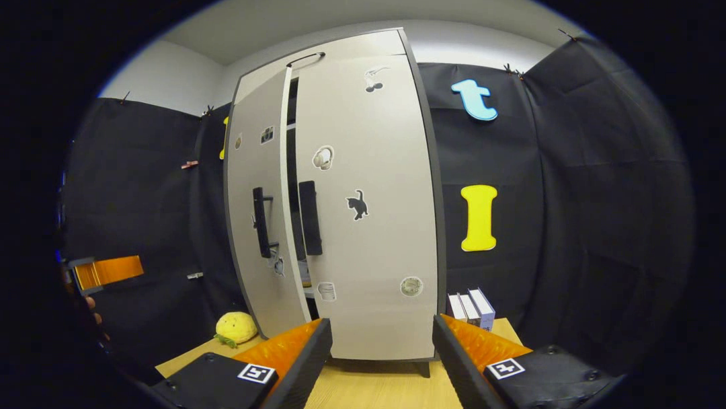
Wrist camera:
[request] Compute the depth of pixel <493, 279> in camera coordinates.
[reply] 0.699 m
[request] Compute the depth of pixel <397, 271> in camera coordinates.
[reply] 0.355 m
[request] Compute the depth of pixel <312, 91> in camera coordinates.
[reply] 0.388 m
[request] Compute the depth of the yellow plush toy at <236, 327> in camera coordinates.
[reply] 0.562 m
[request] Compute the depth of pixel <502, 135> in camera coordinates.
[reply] 0.723 m
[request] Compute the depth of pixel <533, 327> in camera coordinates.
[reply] 0.594 m
